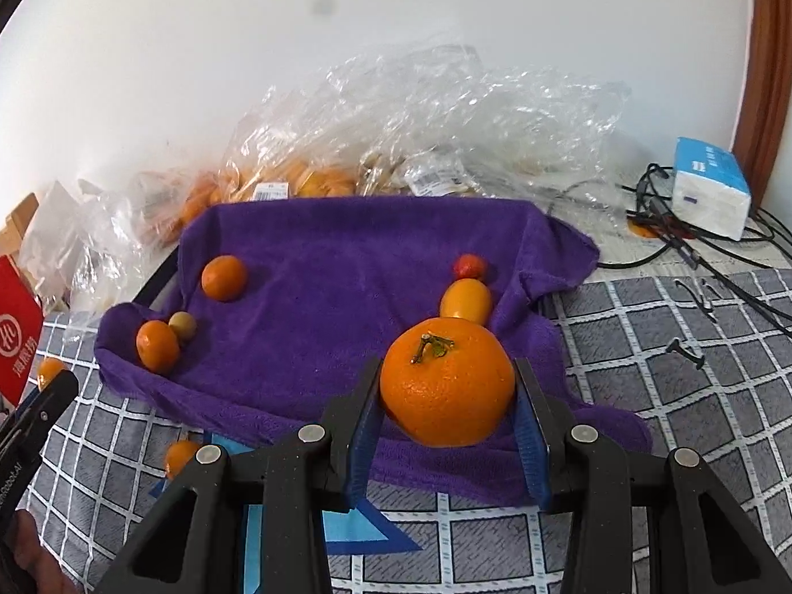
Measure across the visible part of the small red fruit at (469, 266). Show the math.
Physical size ≈ 2.4 cm
Endpoints: (453, 266), (487, 267)
Size in pixels = sqrt((487 - 453)^2 + (267 - 266)^2) = 34 px
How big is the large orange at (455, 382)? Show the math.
Physical size ≈ 3.8 cm
Endpoints: (379, 382), (514, 382)
Size in pixels = 514 - 379 = 135 px
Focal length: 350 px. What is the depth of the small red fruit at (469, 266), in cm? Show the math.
Distance = focal length * physical size / size in pixels = 350 * 2.4 / 34 = 24.7 cm
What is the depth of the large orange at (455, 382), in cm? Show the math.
Distance = focal length * physical size / size in pixels = 350 * 3.8 / 135 = 9.9 cm
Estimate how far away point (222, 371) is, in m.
0.20
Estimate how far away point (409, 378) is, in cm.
9.1
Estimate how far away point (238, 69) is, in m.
0.33
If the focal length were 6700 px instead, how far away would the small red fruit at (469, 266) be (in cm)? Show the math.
Distance = focal length * physical size / size in pixels = 6700 * 2.4 / 34 = 472.9 cm
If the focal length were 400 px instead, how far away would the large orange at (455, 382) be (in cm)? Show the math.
Distance = focal length * physical size / size in pixels = 400 * 3.8 / 135 = 11.3 cm
